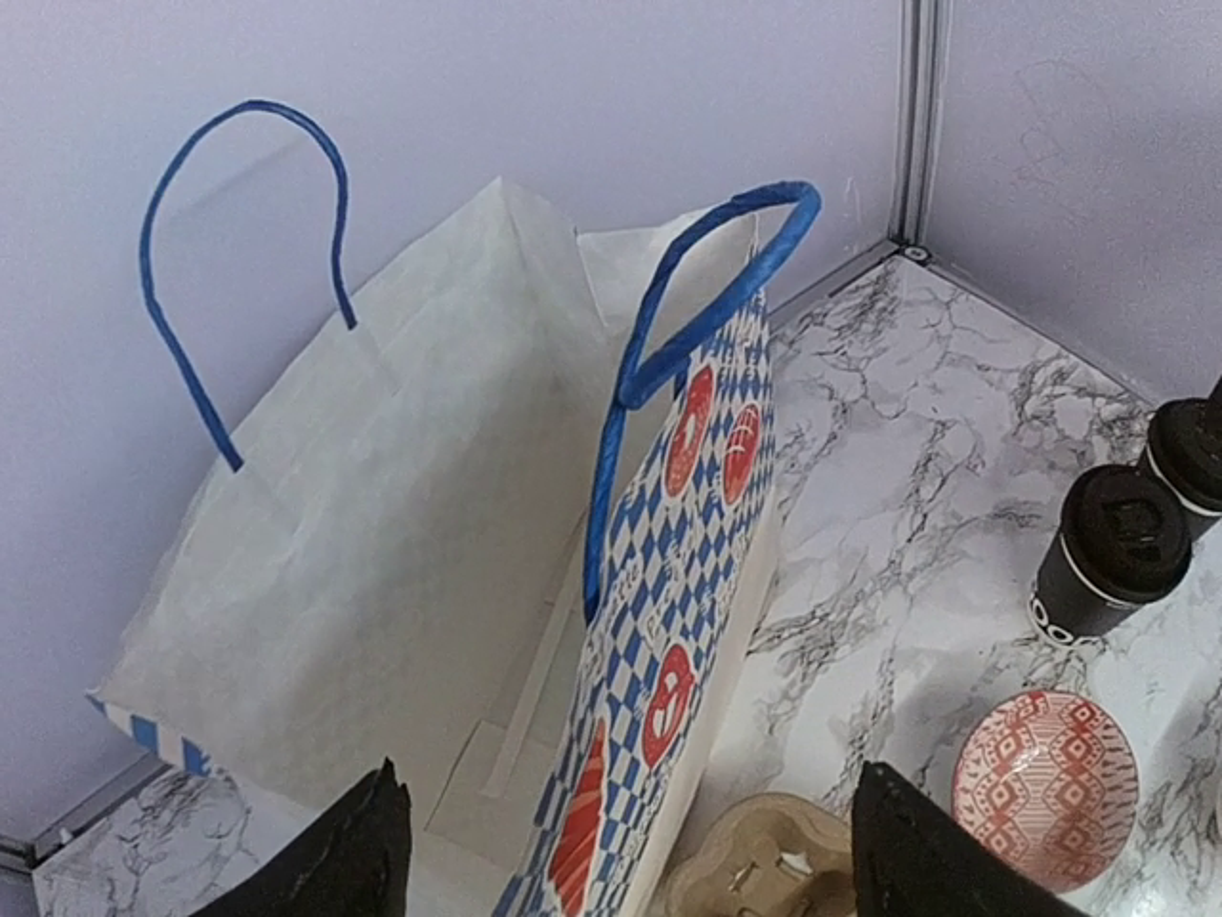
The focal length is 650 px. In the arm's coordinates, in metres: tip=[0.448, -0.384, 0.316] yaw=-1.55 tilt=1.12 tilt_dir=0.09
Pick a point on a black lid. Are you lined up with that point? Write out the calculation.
Black lid: pixel (1121, 516)
Spot straight below the gripper: (705, 879)
Gap right in the image ≈ 0.252 m
Gap up in the image ≈ 0.139 m
Image right, in the arm's axes = (cos(yaw), sin(yaw)) = (cos(-1.55), sin(-1.55)) = (0.021, -1.000)
Image up, in the arm's axes = (-sin(yaw), cos(yaw)) = (1.000, 0.021)
Move = gap right · image right + gap up · image up = 0.252 · (0.021, -1.000) + 0.139 · (1.000, 0.021) = (0.144, -0.249) m
Target = tip + move = (0.448, -0.384) + (0.144, -0.249) = (0.592, -0.633) m
Length of the move = √(0.144² + (-0.249)²) = 0.288 m
Lined up (within 0.02 m)? 0.288 ≥ 0.02, so no
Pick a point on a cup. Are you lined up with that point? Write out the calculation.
Cup: pixel (1117, 554)
Spot straight below the gripper: (705, 879)
Gap right in the image ≈ 0.237 m
Gap up in the image ≈ 0.116 m
Image right, in the arm's axes = (cos(yaw), sin(yaw)) = (cos(-1.55), sin(-1.55)) = (0.021, -1.000)
Image up, in the arm's axes = (-sin(yaw), cos(yaw)) = (1.000, 0.021)
Move = gap right · image right + gap up · image up = 0.237 · (0.021, -1.000) + 0.116 · (1.000, 0.021) = (0.121, -0.235) m
Target = tip + move = (0.448, -0.384) + (0.121, -0.235) = (0.569, -0.619) m
Length of the move = √(0.121² + (-0.235)²) = 0.264 m
Lined up (within 0.02 m)? 0.264 ≥ 0.02, so no
